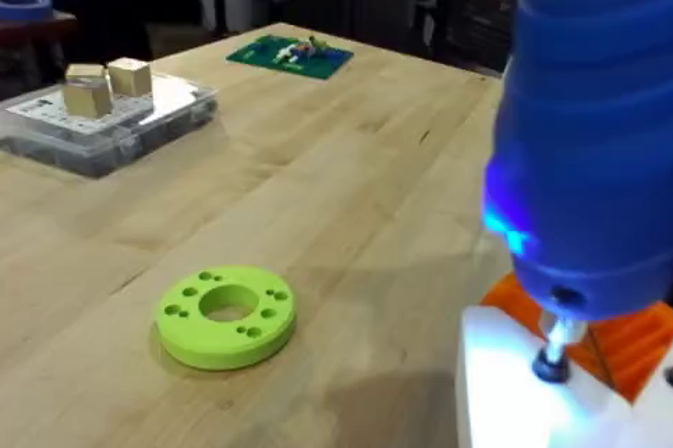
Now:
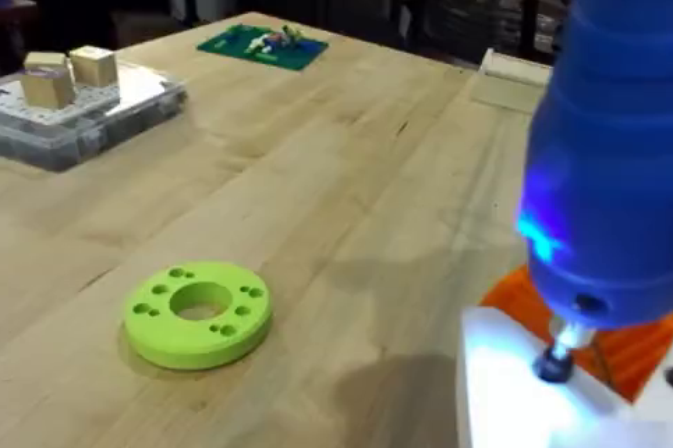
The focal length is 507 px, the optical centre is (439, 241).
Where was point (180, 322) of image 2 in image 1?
[208, 323]
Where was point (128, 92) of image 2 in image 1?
[162, 101]
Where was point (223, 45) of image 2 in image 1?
[252, 55]
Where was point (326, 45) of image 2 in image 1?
[351, 54]
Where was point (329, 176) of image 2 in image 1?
[353, 182]
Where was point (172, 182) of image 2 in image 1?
[202, 189]
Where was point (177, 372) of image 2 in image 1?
[205, 371]
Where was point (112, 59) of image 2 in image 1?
[146, 70]
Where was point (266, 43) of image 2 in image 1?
[293, 53]
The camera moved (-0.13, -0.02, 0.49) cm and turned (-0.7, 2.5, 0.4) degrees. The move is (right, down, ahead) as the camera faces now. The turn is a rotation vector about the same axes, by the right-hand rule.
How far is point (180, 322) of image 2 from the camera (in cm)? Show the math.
Same point in image 1: (208, 323)
Lens distortion: small
With the camera's turn undone = (208, 323) rotated by (0.7, -2.5, -0.4) degrees = (182, 320)
Disparity in x = 182 - 180 = 2 px, too small to triangulate
Depth: about 31.9 cm
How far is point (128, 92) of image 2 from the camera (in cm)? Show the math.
Same point in image 1: (162, 101)
Lens distortion: small
With the camera's turn undone = (162, 101) rotated by (0.7, -2.5, -0.4) degrees = (130, 93)
Disparity in x = 130 - 128 = 2 px, too small to triangulate
Depth: about 54.3 cm
